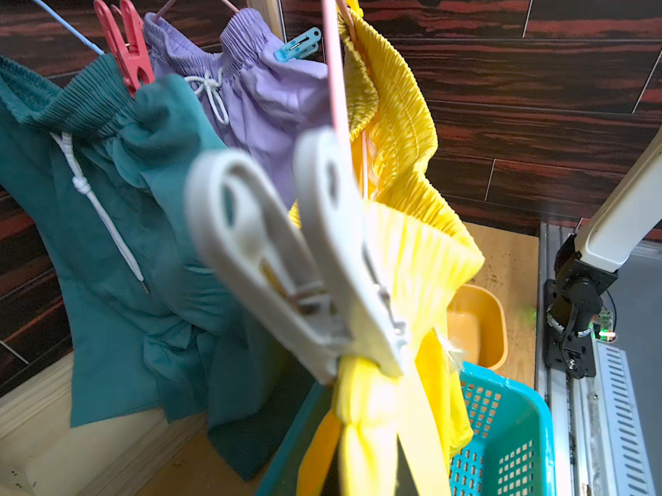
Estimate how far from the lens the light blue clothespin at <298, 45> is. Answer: 0.337 m.
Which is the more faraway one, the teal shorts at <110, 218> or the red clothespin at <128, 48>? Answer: The teal shorts.
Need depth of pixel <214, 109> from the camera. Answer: 0.402 m.
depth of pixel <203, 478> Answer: 0.393 m.
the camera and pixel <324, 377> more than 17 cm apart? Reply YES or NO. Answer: NO.
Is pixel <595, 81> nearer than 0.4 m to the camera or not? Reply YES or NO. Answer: NO.
